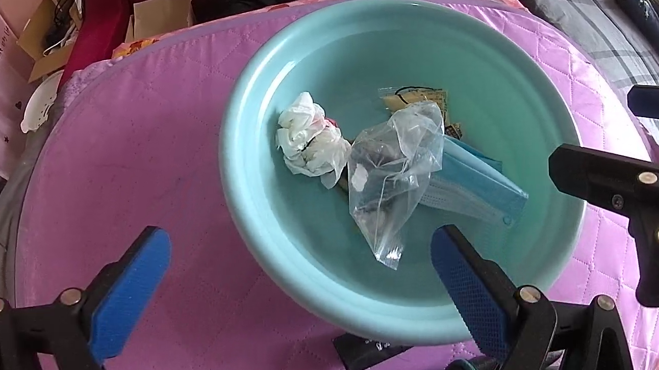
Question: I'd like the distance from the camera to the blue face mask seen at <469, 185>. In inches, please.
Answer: It's 8.3 in away.

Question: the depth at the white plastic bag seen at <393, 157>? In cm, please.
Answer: It's roughly 19.3 cm from the lens.

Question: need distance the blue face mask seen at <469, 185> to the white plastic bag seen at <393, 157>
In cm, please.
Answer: Straight line: 7.6 cm.

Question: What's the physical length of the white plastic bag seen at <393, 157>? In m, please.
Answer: Looks like 0.098 m.

